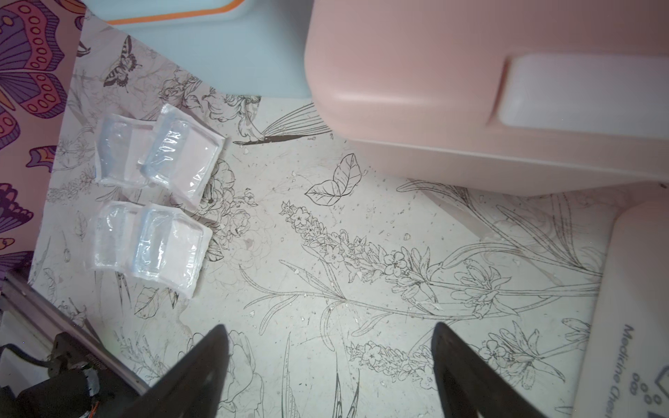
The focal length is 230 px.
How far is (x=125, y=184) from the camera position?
35.4cm

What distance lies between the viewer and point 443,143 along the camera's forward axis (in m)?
0.086

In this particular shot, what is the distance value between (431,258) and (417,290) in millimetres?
30

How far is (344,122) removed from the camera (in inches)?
3.67

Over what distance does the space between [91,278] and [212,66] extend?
0.388 m

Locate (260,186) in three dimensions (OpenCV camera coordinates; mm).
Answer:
(-80, -20, 278)

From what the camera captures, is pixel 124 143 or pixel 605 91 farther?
pixel 124 143

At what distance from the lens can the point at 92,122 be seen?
1.302 ft

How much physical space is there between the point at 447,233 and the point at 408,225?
0.110ft

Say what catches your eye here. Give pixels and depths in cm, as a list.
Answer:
- table (362, 253): 23.5 cm

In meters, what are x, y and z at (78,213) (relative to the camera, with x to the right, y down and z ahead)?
(-0.422, 0.013, 0.397)

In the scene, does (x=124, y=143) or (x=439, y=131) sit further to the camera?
(x=124, y=143)

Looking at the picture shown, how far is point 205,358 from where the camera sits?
7.9cm

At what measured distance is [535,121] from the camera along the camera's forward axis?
0.232 ft

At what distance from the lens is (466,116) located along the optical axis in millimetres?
76

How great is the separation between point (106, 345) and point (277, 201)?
0.357 metres

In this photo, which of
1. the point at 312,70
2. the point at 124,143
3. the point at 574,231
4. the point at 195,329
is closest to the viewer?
the point at 312,70

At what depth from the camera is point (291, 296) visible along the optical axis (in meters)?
0.258
